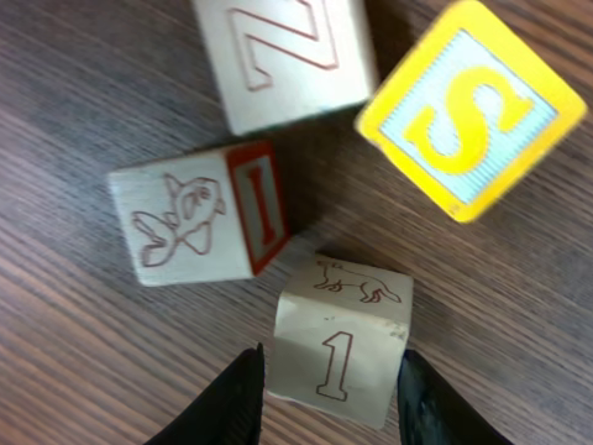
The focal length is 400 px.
For this image, determine the depth of pixel [93, 273]. Report lengths in inches. -> 5.6
Pixel [116, 419] and pixel [404, 361]: which one is nearer to the camera? -> pixel [404, 361]
What's the distance from my viewpoint to pixel [313, 365], in inches? -> 3.7
